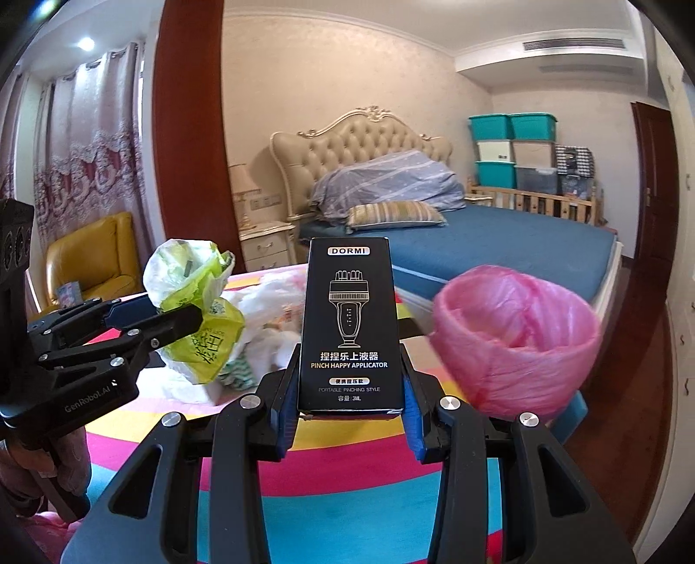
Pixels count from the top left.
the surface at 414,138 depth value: 245.5 cm
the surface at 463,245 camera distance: 107.8 cm
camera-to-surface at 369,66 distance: 208.2 cm
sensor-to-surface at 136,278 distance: 134.0 cm
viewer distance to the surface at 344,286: 12.1 cm
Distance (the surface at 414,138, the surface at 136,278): 279.5 cm
